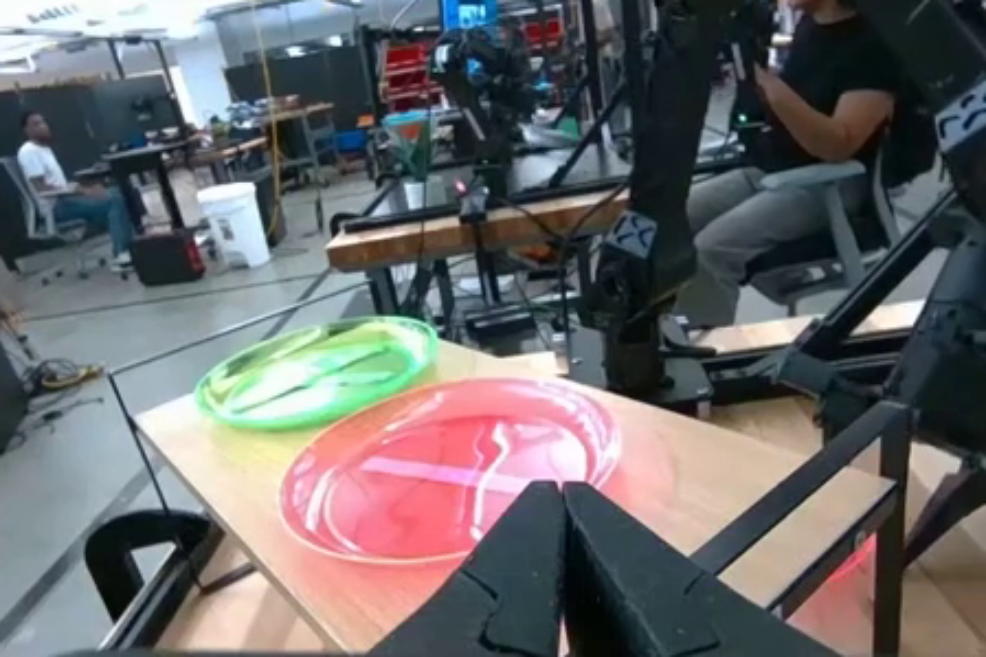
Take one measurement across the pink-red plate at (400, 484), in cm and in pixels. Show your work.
Real size ≈ 15.8 cm
Edges: (296, 536), (594, 400)
Apparent size = √((594 - 296)² + (536 - 400)²) = 328 px
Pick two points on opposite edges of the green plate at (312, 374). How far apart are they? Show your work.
Real size ≈ 15.4 cm
Edges: (198, 405), (436, 345)
Apparent size = √((436 - 198)² + (405 - 345)²) = 245 px
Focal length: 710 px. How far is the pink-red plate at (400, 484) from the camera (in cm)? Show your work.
Depth = focal length × real size / apparent size = 710 × 15.8 / 328 = 34.2 cm
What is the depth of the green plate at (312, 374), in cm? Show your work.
Depth = focal length × real size / apparent size = 710 × 15.4 / 245 = 44.6 cm
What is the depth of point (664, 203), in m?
0.575
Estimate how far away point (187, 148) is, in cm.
469.5
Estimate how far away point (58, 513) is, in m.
2.397
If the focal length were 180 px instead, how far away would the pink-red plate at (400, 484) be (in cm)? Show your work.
Depth = focal length × real size / apparent size = 180 × 15.8 / 328 = 8.7 cm
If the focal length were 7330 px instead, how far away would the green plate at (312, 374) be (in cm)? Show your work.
Depth = focal length × real size / apparent size = 7330 × 15.4 / 245 = 460.7 cm
